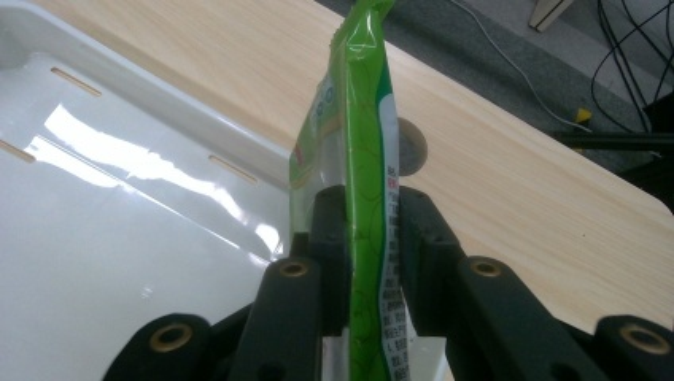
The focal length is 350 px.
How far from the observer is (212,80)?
24.4cm

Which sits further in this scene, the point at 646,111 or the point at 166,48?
the point at 646,111

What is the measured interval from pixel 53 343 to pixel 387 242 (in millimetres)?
193

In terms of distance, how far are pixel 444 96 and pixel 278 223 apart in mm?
170

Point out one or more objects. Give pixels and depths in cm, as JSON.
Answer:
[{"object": "tray", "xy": [120, 208], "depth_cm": 20.3}, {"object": "green snack packet", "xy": [361, 143], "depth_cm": 8.9}]

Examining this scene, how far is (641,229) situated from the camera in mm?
282

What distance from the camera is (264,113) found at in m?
0.244

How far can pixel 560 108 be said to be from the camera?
3.823 feet

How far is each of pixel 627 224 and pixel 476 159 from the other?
5.50 inches

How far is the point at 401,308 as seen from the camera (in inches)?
3.44

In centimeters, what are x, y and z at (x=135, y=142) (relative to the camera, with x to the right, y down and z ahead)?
(-12.6, -3.0, 21.6)

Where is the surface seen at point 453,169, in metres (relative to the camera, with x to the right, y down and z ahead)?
(0.089, -0.016, 0.262)

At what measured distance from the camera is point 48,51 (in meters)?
0.216

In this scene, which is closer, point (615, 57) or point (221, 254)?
point (221, 254)

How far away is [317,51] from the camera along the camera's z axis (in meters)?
0.269

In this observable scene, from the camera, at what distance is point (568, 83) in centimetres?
121.0

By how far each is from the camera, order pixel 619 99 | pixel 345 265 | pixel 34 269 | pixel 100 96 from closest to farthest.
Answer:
pixel 345 265, pixel 34 269, pixel 100 96, pixel 619 99

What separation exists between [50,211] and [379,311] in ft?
0.673
